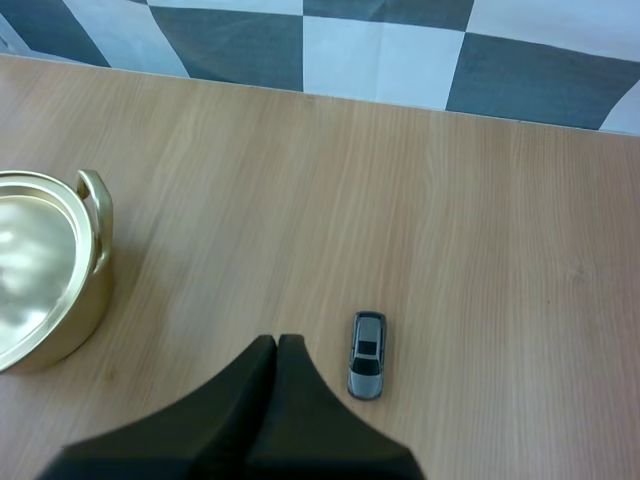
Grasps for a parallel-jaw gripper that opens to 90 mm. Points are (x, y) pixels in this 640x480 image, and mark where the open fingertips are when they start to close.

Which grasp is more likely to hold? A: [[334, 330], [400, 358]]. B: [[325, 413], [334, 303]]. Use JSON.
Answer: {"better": "A", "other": "misses"}

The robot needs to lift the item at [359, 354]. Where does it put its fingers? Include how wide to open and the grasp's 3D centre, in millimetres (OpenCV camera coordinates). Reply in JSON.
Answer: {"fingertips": [[336, 352], [396, 359]], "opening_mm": 47, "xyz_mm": [35, 89, 307]}

